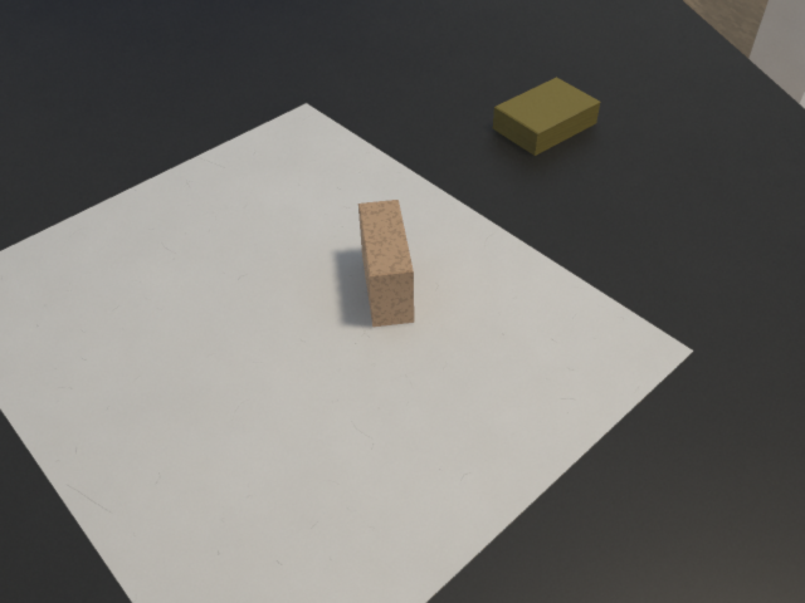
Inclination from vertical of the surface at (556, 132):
1°
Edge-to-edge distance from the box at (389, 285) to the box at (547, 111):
5.2 inches
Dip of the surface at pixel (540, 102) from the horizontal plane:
0°
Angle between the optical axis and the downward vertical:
43°
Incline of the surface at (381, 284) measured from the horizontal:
90°
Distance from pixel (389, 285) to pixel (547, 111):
8.4 inches
